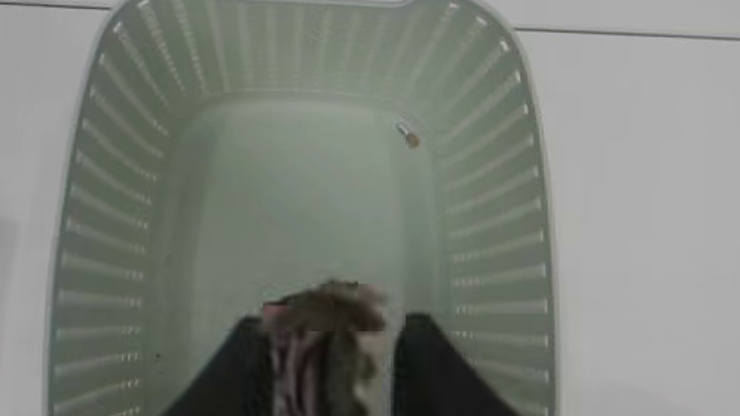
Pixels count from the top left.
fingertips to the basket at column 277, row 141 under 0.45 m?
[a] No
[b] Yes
[b]
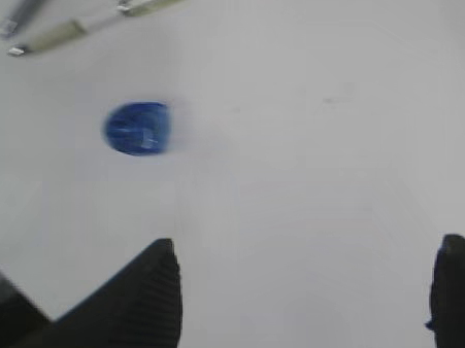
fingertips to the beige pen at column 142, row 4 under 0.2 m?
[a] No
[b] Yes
[a]
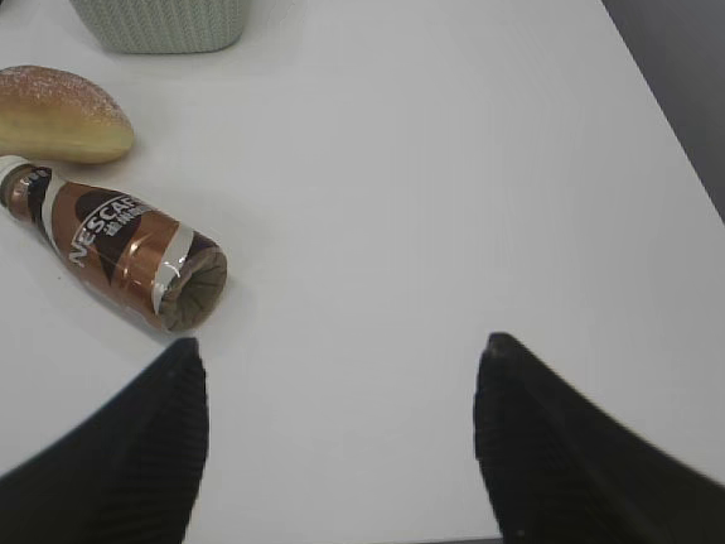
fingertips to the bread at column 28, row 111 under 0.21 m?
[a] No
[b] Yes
[a]
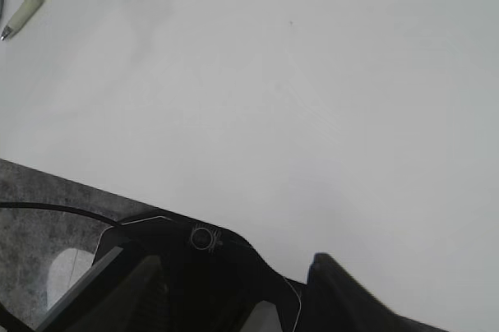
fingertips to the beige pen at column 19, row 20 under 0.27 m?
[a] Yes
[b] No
[b]
